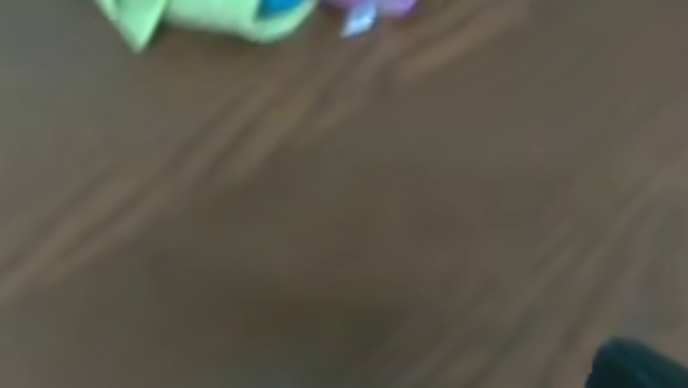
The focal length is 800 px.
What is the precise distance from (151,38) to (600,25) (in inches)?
10.57

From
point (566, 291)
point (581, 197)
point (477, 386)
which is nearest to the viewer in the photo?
point (477, 386)

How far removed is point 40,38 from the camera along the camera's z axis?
0.507 meters

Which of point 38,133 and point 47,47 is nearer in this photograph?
point 38,133

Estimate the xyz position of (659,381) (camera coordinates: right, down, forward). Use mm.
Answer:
(32, 19, 92)

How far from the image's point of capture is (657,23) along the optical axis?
47.7 centimetres

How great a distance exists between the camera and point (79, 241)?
1.303ft

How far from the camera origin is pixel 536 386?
1.134 feet

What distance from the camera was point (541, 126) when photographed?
1.421ft

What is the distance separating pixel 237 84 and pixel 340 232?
123 mm

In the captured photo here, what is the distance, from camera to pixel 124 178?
1.391ft

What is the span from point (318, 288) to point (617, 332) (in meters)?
0.124

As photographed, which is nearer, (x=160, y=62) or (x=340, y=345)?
(x=340, y=345)

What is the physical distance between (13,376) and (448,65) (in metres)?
0.284

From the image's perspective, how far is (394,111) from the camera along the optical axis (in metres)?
0.445

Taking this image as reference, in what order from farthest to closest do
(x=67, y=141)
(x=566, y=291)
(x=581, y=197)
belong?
(x=67, y=141) > (x=581, y=197) > (x=566, y=291)

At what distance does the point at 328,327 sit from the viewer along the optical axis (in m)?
0.364

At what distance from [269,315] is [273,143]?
106mm

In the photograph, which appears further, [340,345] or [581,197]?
[581,197]

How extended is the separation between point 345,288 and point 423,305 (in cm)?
3.5

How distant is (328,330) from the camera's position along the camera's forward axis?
1.190ft

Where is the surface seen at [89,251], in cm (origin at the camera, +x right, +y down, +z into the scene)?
(-12.9, 3.0, 39.4)

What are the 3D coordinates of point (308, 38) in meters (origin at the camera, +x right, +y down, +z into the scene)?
(-0.023, -0.096, 0.489)
